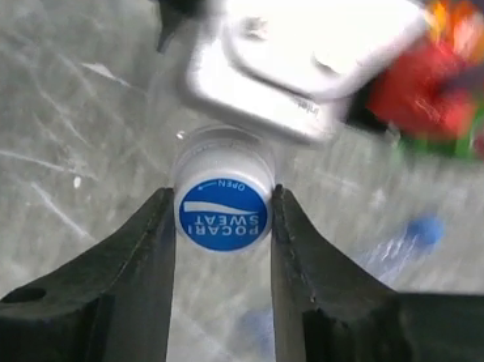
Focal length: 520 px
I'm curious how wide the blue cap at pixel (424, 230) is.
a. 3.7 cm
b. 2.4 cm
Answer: a. 3.7 cm
